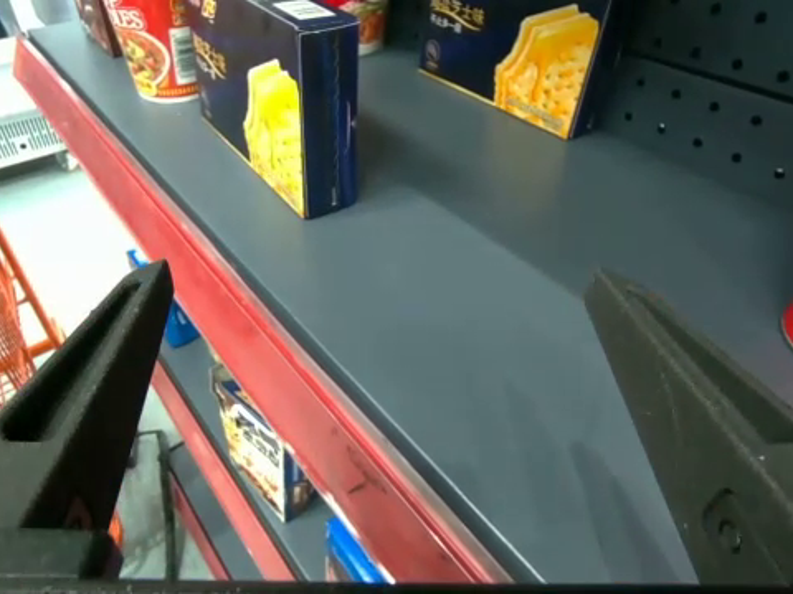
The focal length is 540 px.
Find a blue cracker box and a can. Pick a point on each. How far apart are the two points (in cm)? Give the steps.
Blue cracker box: at (524, 51), depth: about 41.5 cm
Can: at (151, 25), depth: about 41.1 cm
Gap across the image: about 29.1 cm
Depth gap = 41.5 - 41.1 = 0.4 cm
Straight-line distance = sqrt(gap across the image^2 + depth gap^2) = sqrt(29.1^2 + 0.4^2) = 29.1 cm
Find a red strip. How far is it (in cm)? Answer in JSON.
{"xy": [415, 537], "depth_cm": 20.7}
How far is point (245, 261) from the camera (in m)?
0.294
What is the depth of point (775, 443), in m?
0.080
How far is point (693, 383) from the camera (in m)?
0.087
